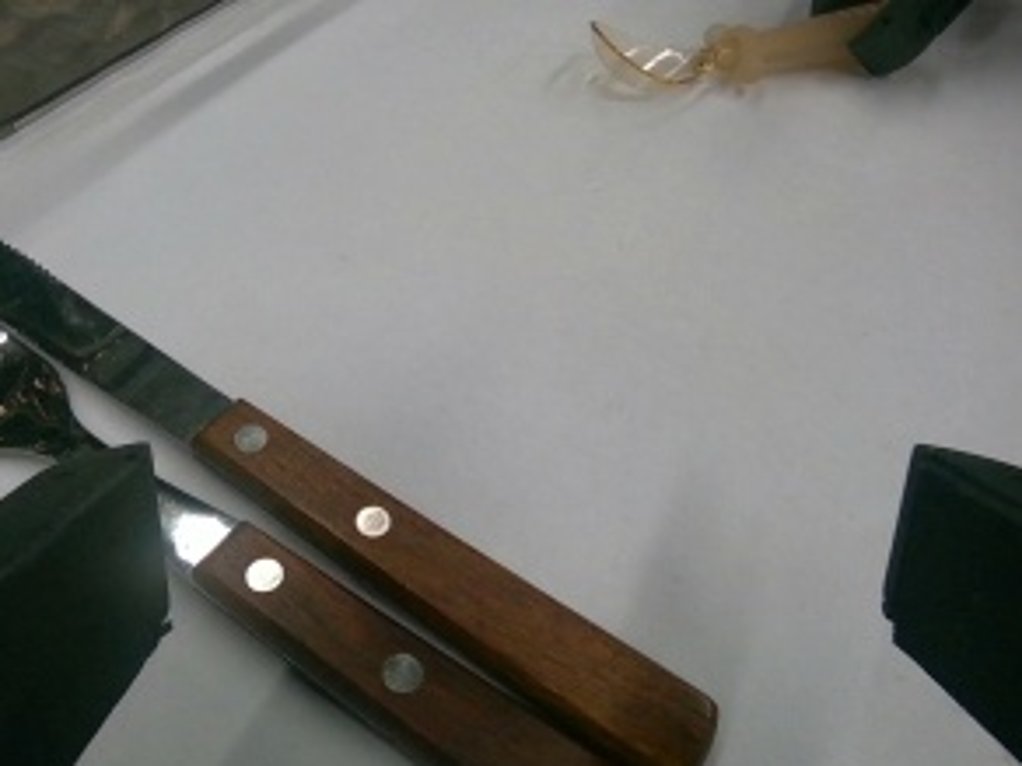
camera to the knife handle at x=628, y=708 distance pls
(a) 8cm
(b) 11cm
(b) 11cm
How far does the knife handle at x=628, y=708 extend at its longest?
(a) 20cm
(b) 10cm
(b) 10cm
